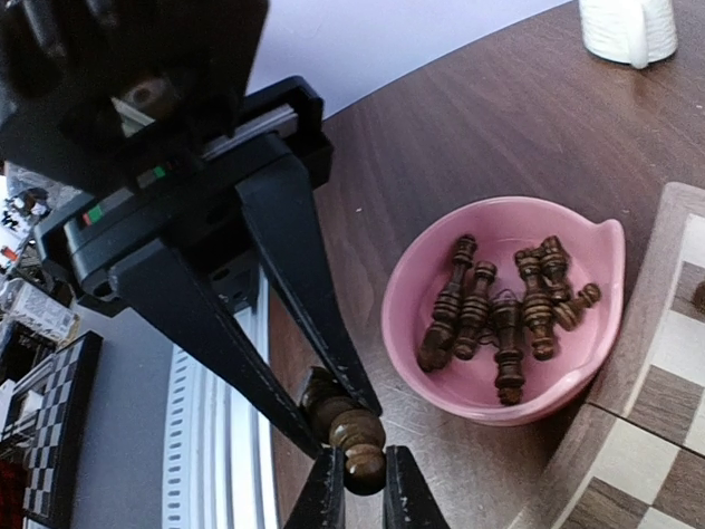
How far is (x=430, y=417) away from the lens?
0.200 metres

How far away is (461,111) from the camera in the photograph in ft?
1.117

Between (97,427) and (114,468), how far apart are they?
0.081 meters

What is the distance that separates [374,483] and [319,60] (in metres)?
0.490

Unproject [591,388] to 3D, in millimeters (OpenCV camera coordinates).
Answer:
(114, 59, 149)

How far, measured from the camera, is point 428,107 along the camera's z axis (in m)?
0.370

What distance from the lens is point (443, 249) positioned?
0.745ft

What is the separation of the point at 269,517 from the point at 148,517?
0.143 m

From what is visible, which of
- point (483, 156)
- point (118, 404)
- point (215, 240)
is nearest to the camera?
point (215, 240)

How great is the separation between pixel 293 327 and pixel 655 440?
0.829 feet

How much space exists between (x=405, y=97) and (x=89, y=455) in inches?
22.41

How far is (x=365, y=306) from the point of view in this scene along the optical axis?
269 millimetres

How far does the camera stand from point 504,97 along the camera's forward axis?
12.54 inches

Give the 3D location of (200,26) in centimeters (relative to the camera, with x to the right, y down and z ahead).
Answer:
(-1.7, -2.7, 3.4)

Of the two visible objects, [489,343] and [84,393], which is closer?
[489,343]

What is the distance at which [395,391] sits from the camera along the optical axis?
0.722ft

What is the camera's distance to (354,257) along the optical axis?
11.91 inches

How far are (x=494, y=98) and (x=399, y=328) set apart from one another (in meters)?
0.255

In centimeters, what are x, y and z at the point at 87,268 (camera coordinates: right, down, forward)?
(-7.0, 0.1, 8.3)

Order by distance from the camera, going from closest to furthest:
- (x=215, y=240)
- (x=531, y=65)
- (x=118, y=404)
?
(x=215, y=240) < (x=531, y=65) < (x=118, y=404)

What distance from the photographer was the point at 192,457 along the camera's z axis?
0.871ft

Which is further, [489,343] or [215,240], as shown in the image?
[489,343]

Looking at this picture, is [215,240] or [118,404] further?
[118,404]
